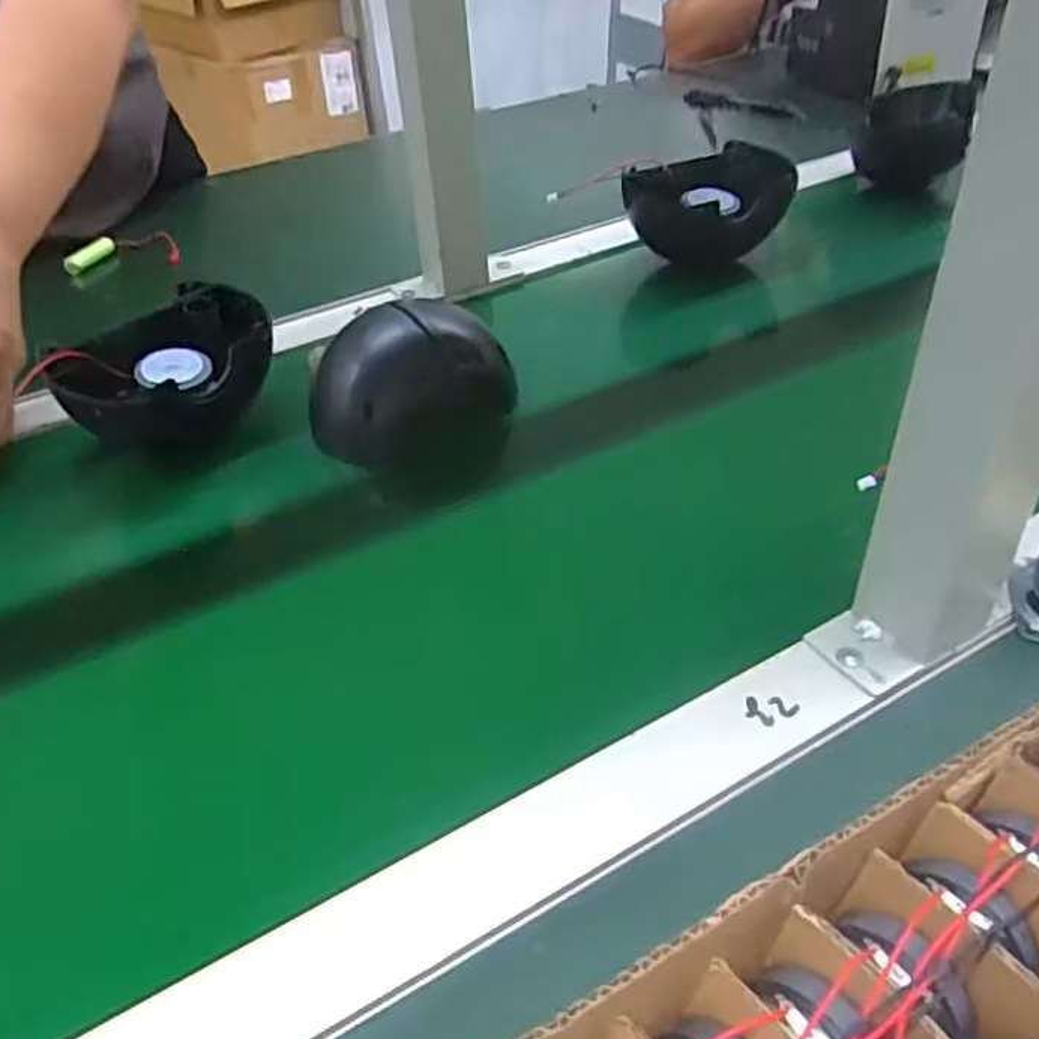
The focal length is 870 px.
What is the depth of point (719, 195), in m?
0.646
